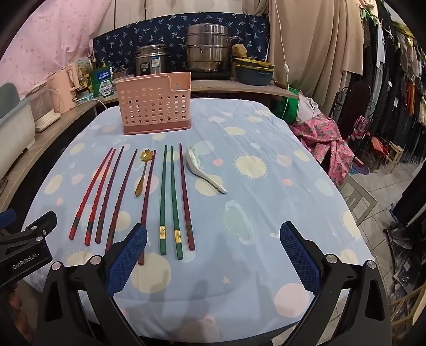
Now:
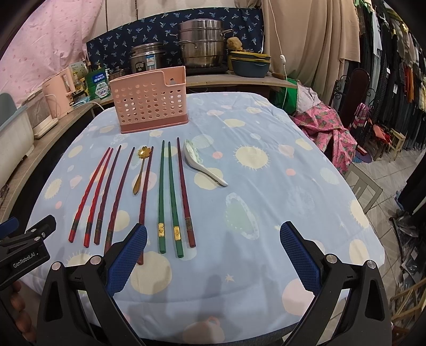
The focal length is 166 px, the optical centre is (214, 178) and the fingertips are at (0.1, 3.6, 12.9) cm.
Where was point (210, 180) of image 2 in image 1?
[211, 187]
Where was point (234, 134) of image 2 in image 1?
[235, 142]
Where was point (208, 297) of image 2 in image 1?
[205, 298]
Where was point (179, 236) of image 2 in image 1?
[180, 239]
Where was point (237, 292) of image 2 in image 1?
[233, 294]
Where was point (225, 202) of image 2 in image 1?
[224, 209]
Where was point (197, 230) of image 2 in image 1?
[196, 234]
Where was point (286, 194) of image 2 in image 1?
[282, 203]
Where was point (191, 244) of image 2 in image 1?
[191, 247]
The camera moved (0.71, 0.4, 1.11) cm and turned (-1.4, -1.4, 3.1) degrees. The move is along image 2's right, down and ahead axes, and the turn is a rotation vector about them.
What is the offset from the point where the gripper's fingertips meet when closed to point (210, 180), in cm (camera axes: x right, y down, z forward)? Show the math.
Same point in image 1: (211, 187)
Lens distortion: small
Corrected for the turn = (211, 187) rotated by (1.4, 1.4, -3.1) degrees = (215, 183)
Shift in x = 215 - 210 = 5 px, too small to triangulate
Estimated depth ~ 25.8 cm
Right of the camera = (x - centre x) * depth / focal length = (210 - 214) * 25.8 / 166 = -0.6 cm
Down from the camera = (y - centre y) * depth / focal length = (180 - 178) * 25.8 / 166 = 0.3 cm
Offset = (right, down, depth) - fingertips = (-0.6, 0.3, 25.8) - (0.1, 3.6, 12.9) = (-0.7, -3.3, 12.9) cm
Is that point where the fingertips would close? no
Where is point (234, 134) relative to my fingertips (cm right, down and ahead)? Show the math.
Same point in image 1: (235, 142)
Lens distortion: small
Corrected for the turn = (235, 142) rotated by (1.4, 1.4, -3.1) degrees = (237, 136)
Shift in x = 237 - 234 = 3 px, too small to triangulate
Estimated depth ~ 35.0 cm
Right of the camera ~ 4.5 cm
Down from the camera ~ -9.7 cm
Offset = (right, down, depth) - fingertips = (4.5, -9.7, 35.0) - (0.1, 3.6, 12.9) = (4.4, -13.3, 22.1) cm
Is that point where the fingertips would close? no
